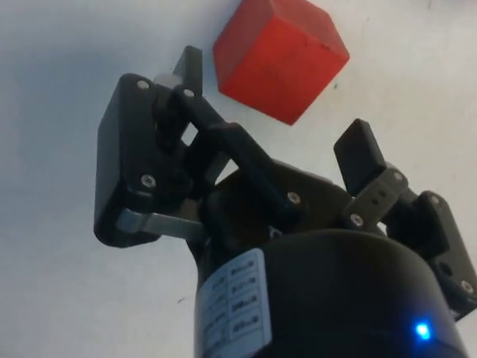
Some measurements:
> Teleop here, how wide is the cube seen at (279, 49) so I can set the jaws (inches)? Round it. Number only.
3
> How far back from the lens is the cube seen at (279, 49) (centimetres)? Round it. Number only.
25
